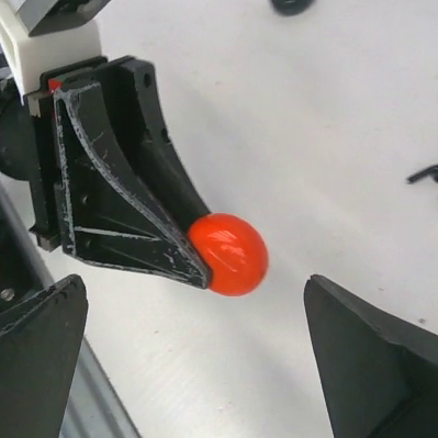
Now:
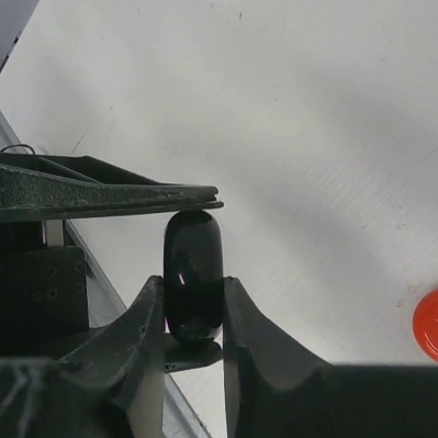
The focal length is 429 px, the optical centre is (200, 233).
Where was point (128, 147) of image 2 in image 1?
hidden
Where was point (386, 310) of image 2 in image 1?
hidden
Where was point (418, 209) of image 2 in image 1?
[352, 239]
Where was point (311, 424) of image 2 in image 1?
on the gripper
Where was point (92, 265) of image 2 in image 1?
[46, 281]
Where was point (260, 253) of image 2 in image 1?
hidden
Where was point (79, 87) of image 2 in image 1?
hidden
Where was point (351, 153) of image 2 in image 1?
[301, 193]
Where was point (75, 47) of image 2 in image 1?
hidden
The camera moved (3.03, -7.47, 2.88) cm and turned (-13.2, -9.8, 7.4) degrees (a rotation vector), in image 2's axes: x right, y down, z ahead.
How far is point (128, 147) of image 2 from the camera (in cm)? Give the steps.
Match in image 1: hidden, so can't triangulate
Estimated depth ~ 43.6 cm
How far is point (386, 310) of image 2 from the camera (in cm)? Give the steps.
Match in image 1: hidden, so can't triangulate
Estimated depth ~ 29.0 cm
